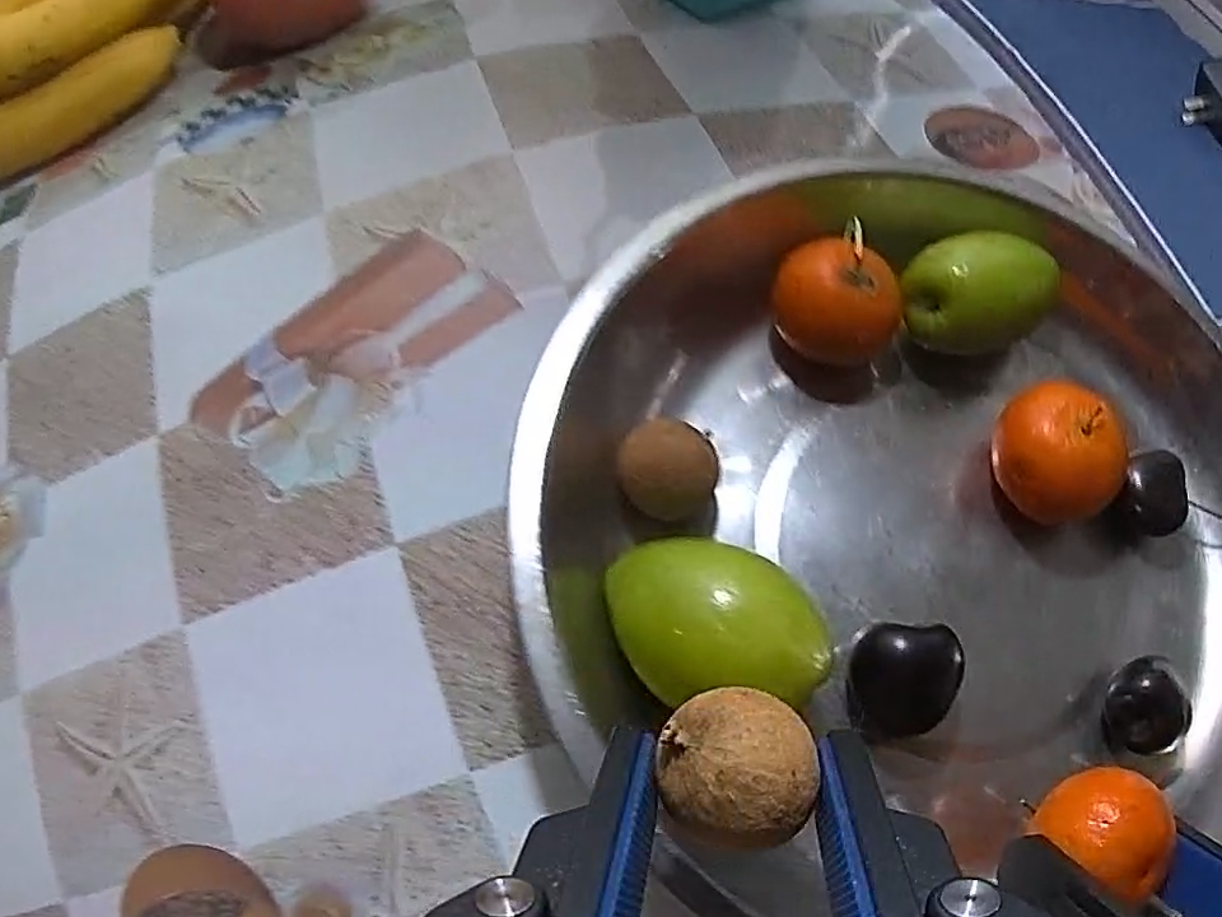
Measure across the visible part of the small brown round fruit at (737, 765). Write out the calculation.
Physical span ≈ 2.5 cm
Opposite edges: (737, 687), (737, 847)
Span in pixels = 847 - 687 = 160 px
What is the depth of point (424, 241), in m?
0.22
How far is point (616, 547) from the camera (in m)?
0.19
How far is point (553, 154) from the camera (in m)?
0.24
